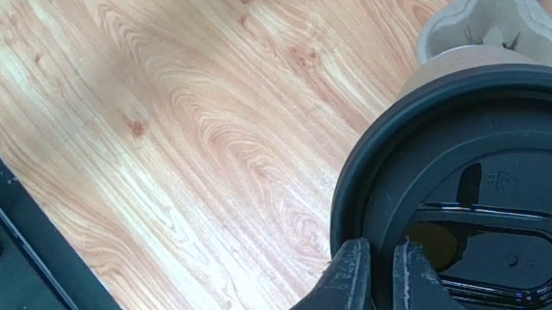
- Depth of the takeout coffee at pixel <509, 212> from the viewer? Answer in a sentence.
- The range from the camera to the takeout coffee at pixel <509, 212> is 14 centimetres.
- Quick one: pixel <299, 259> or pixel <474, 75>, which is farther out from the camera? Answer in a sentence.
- As for pixel <474, 75> and pixel <299, 259>, the farther away is pixel <299, 259>.
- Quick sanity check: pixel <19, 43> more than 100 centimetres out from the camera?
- no
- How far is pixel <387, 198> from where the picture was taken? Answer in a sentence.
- Pixel <387, 198> lies at roughly 14 centimetres from the camera.
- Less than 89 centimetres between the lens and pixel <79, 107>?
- yes
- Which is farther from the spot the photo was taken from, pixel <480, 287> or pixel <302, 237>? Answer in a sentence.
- Of pixel <480, 287> and pixel <302, 237>, the camera is farther from pixel <302, 237>.
